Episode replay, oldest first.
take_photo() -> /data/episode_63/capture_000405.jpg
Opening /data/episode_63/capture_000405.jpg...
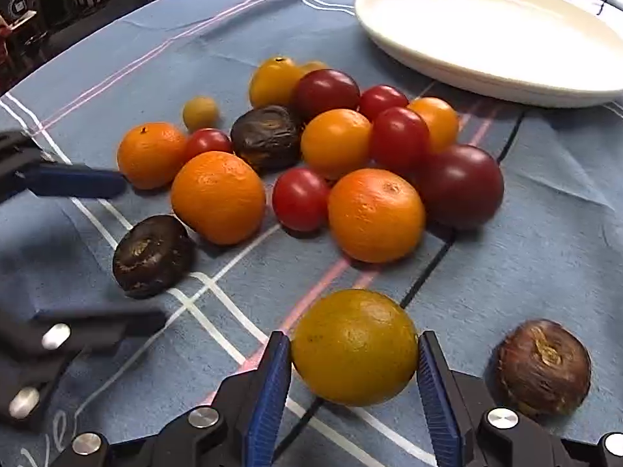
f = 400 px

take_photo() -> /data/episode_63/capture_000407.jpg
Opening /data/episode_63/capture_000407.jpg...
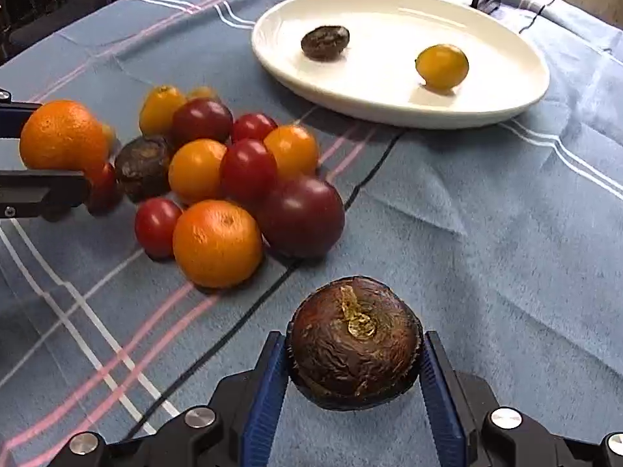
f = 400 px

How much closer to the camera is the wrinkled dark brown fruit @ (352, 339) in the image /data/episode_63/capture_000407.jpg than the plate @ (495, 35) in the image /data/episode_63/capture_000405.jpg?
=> 0.211 m
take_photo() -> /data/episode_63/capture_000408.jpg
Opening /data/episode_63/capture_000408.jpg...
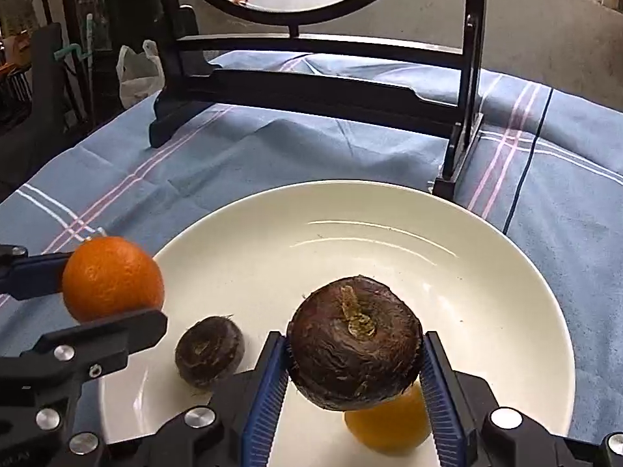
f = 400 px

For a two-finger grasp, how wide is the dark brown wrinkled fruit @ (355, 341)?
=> 0.038 m
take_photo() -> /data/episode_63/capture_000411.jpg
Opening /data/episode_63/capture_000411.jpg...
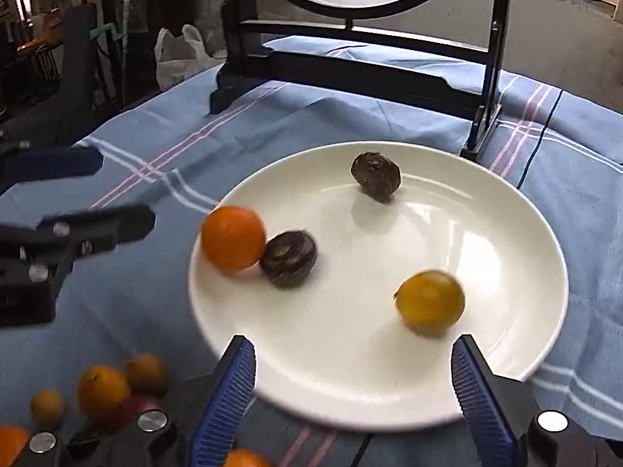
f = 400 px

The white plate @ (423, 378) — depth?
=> 0.221 m
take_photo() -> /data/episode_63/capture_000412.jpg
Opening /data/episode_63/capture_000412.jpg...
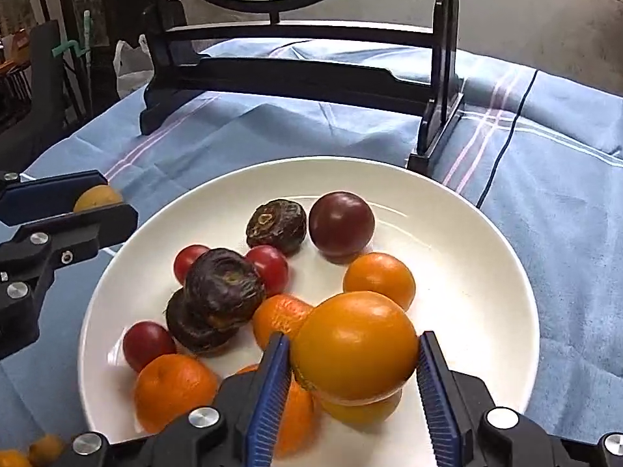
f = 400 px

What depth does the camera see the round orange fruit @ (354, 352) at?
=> 0.107 m
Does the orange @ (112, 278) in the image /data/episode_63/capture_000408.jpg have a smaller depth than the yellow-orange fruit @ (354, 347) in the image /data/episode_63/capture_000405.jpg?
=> No
